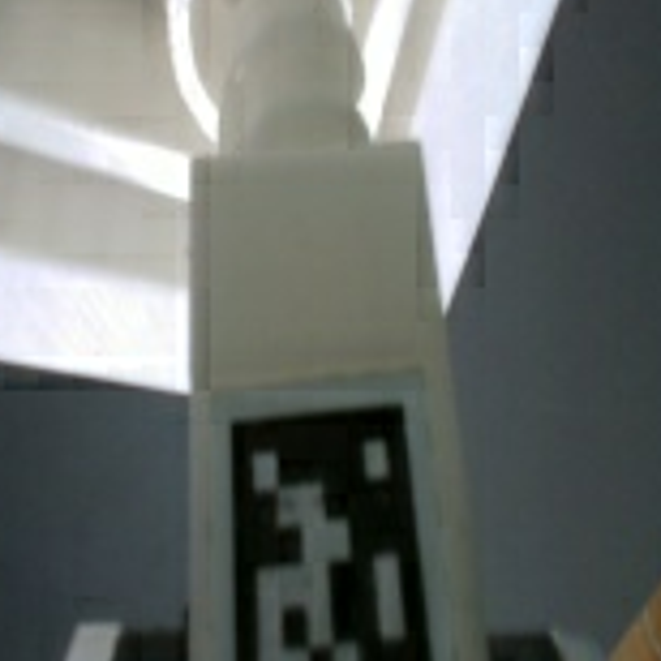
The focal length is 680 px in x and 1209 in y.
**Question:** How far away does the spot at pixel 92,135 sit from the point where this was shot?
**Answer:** about 0.126 m

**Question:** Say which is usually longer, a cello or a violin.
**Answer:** A cello

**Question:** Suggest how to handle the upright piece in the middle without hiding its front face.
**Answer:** Hold it by its sides

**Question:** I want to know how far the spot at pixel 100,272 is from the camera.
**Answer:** about 0.137 m

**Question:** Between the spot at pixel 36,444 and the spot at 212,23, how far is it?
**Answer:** about 0.118 m

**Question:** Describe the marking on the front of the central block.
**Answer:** It has a black rectangle containing a pattern of pale, blocky squares, like a printed code.

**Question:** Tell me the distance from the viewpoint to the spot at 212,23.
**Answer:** about 0.120 m

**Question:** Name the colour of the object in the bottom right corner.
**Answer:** Orange-brown

